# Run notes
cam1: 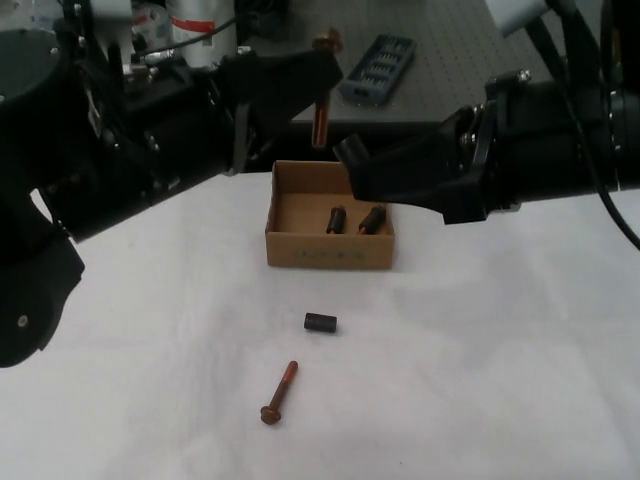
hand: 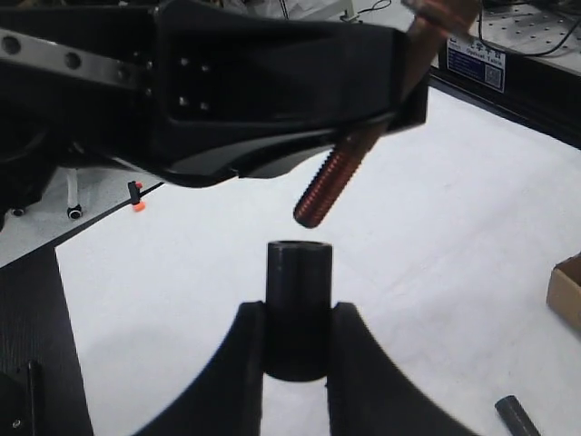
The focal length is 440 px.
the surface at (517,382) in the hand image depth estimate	358 millimeters
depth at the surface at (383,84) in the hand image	107 millimeters
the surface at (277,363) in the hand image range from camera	110 millimeters
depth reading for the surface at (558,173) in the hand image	491 millimeters
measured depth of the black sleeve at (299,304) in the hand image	110 millimeters
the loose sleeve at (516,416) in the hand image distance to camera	333 millimeters
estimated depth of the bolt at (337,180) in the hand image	112 millimeters
